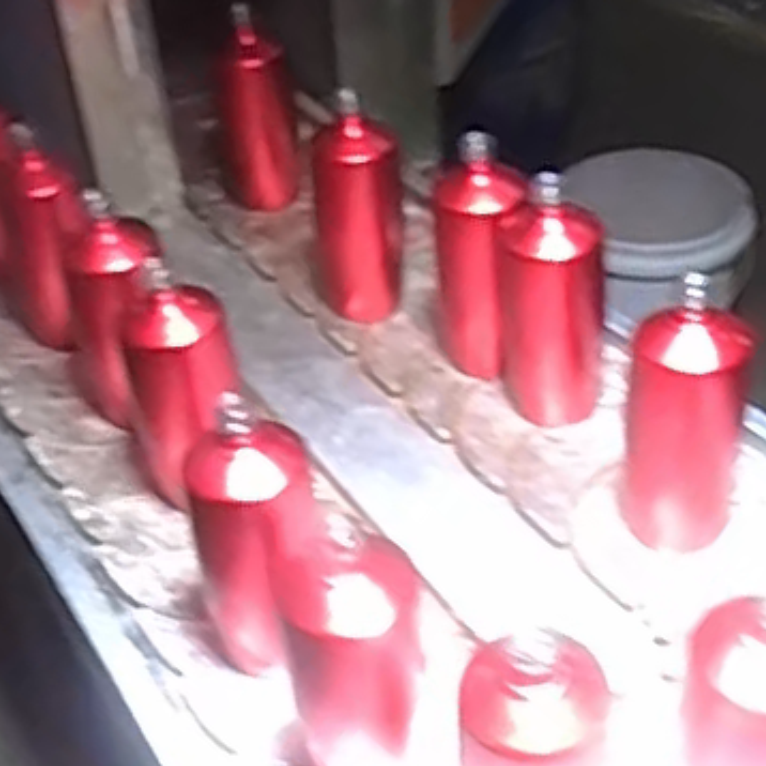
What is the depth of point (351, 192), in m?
1.08
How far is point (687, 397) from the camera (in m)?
0.83
